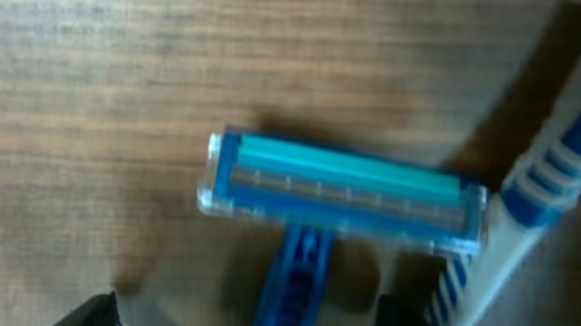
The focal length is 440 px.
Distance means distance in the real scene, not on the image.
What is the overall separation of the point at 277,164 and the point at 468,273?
1.73 inches

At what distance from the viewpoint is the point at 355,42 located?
0.074 metres

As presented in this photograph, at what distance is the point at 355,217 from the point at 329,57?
27mm

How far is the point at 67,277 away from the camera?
0.317ft

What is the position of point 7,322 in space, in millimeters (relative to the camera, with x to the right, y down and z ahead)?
(-70, 40, 103)

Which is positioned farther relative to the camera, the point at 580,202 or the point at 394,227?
the point at 580,202

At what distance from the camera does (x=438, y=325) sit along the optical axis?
3.69 inches

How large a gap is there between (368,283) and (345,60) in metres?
0.051

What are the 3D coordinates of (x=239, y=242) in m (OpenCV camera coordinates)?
(-0.011, 0.017, 0.094)

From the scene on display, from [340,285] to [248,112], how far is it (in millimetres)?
45

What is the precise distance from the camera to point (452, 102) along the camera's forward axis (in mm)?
81

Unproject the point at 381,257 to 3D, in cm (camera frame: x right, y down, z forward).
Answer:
(1.9, 2.0, 9.6)

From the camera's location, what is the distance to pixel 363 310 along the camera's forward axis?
0.104 m

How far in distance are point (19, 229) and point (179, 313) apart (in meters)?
0.041

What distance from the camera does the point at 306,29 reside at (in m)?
0.072

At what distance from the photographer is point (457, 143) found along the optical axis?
85mm

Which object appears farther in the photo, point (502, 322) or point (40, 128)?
point (502, 322)

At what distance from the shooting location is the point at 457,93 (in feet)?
0.261

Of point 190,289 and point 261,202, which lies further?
point 190,289

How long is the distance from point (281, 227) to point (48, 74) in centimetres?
5.3

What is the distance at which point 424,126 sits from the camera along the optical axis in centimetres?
8.2
